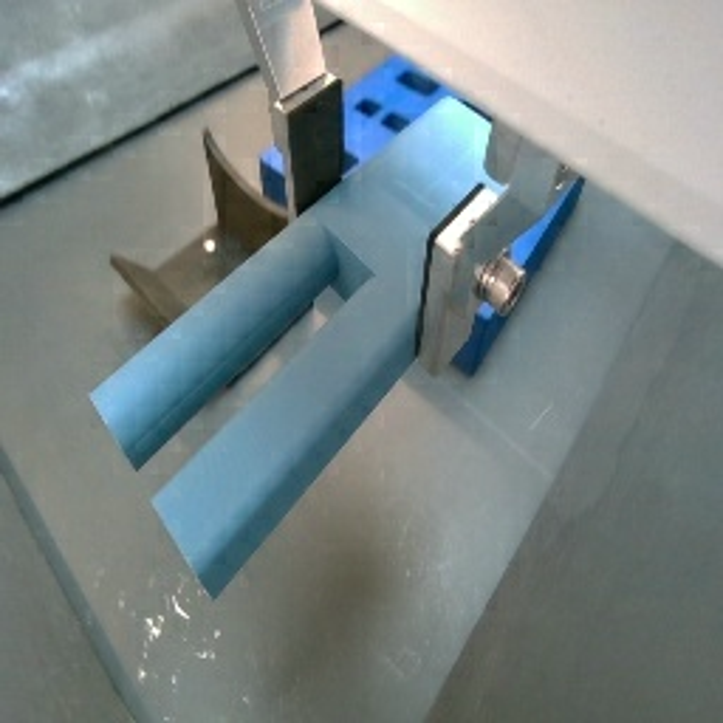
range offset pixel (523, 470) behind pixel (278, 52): 0.17 m
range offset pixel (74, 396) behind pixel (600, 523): 0.08 m
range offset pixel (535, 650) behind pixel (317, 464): 0.09 m
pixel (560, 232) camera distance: 0.43 m
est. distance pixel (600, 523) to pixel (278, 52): 0.24 m
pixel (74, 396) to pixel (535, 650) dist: 0.33 m
